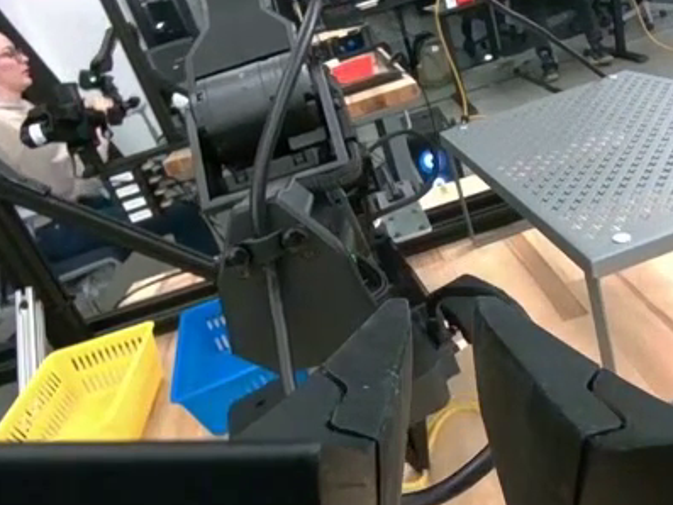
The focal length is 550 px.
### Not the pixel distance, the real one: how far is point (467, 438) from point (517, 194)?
Around 17.6 cm

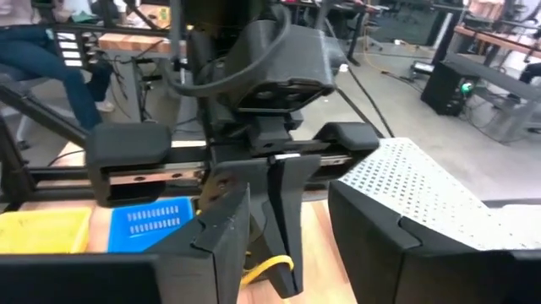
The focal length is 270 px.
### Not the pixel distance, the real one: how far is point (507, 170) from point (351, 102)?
Around 146.2 cm

